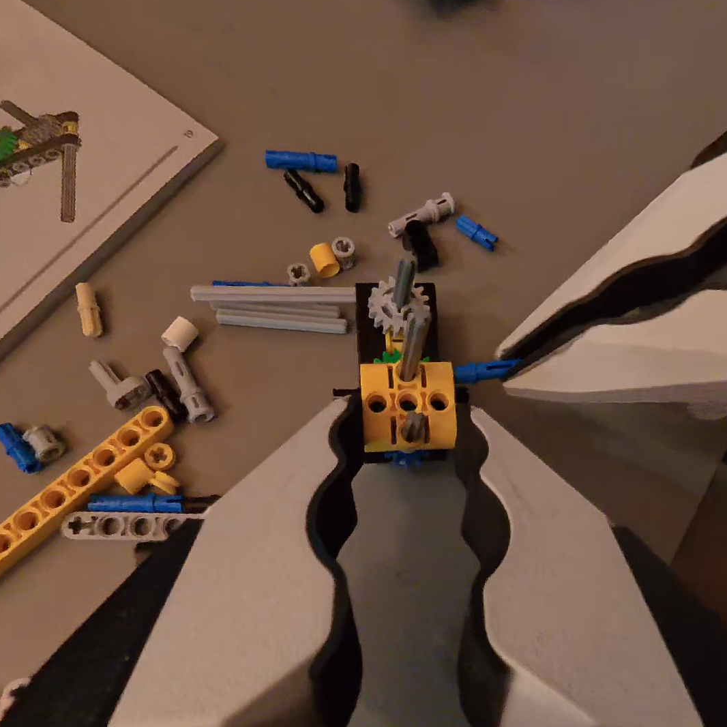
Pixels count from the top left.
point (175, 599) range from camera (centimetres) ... 8
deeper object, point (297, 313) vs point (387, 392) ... point (297, 313)
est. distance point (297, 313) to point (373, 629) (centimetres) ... 10
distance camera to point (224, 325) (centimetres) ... 18
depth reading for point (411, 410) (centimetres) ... 14
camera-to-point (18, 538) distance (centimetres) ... 14
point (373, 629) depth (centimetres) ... 14
